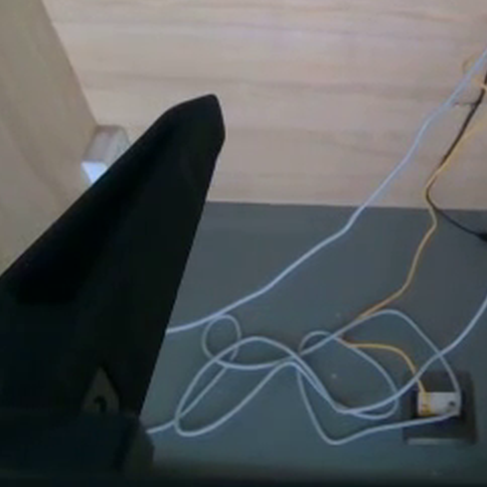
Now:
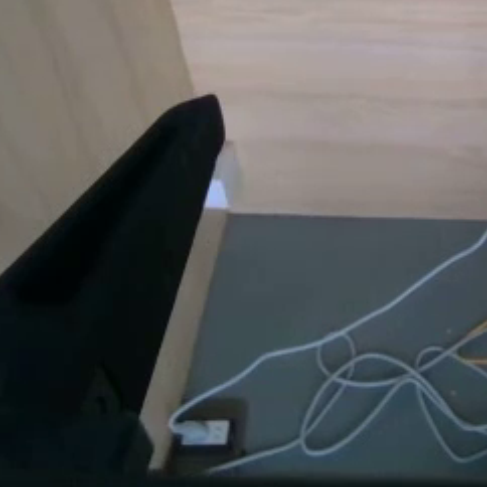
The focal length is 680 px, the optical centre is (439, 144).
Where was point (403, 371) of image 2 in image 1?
[284, 354]
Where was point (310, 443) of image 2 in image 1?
[184, 424]
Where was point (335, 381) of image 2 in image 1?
[216, 363]
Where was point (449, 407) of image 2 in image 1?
[327, 390]
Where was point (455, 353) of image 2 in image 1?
[340, 337]
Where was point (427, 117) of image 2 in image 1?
[308, 102]
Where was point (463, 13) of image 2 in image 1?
out of view
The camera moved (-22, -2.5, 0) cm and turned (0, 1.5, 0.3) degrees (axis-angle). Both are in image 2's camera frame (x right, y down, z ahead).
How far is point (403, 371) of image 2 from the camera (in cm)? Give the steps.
Match in image 1: (284, 354)
Lens distortion: small
With the camera's turn undone = (284, 354) rotated by (0, -1.5, -0.3) degrees = (266, 356)
Parallax in x = 266 - 403 = -137 px
Pixels from centre = 266 - 439 = -173 px
Depth = (focal length * move right - pixels from centre * move ahead) / parallax = (680 * (-22) - (-173) * 0) / (-137) = (-14960 - 0) / (-137) = -14960 / (-137) = 109.2 cm
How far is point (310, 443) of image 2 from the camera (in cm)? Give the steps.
Match in image 1: (184, 424)
Lens distortion: small
With the camera's turn undone = (184, 424) rotated by (0, -1.5, -0.3) degrees = (165, 428)
Parallax in x = 165 - 310 = -145 px
Pixels from centre = 165 - 439 = -274 px
Depth = (focal length * move right - pixels from centre * move ahead) / parallax = (680 * (-22) - (-274) * 0) / (-145) = (-14960 - 0) / (-145) = -14960 / (-145) = 103.2 cm
